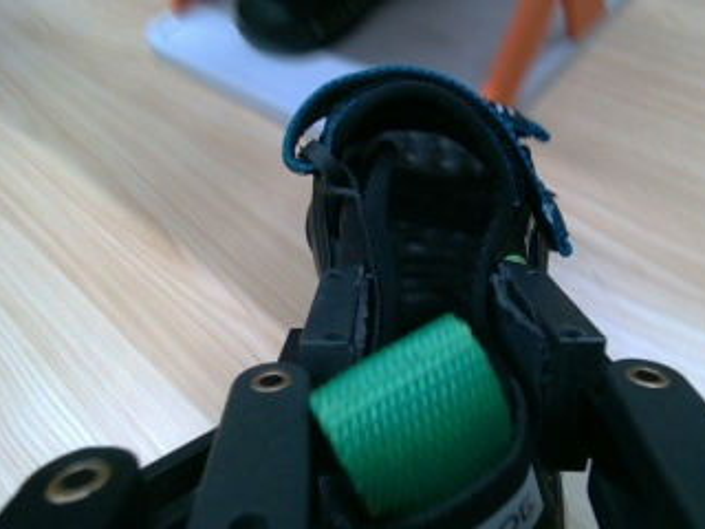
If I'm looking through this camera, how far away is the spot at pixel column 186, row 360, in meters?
0.196
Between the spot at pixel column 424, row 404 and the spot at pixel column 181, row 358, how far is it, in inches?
6.0
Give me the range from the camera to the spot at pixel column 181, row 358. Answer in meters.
0.197
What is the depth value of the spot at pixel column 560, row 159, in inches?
9.0
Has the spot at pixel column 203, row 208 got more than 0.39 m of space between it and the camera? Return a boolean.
false
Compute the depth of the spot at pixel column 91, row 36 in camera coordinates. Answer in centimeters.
35.5
